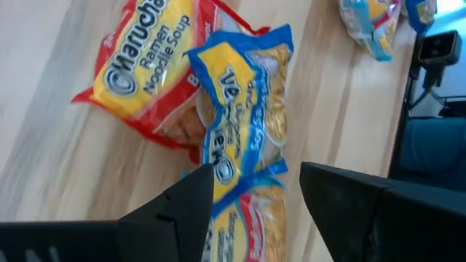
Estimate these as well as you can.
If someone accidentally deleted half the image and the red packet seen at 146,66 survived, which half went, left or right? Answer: right
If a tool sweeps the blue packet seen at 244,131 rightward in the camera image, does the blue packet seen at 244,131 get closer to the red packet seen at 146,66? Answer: no
